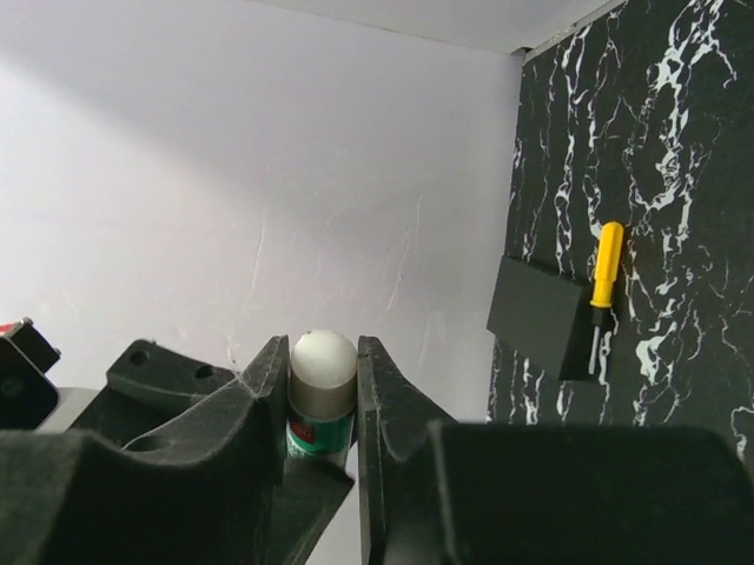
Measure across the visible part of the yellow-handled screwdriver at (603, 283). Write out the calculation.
True size ≈ 14.6 cm
Edges: (588, 367), (615, 221)
Size in pixels = √((615 - 588)² + (367 - 221)²) = 148 px
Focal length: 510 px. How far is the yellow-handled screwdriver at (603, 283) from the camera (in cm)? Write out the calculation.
Depth = focal length · true size / size in pixels = 510 · 14.6 / 148 = 50.3 cm
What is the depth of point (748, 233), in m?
0.369
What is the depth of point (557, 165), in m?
0.593
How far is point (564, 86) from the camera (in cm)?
59.3
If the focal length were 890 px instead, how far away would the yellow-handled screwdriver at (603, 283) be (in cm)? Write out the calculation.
Depth = focal length · true size / size in pixels = 890 · 14.6 / 148 = 87.8 cm
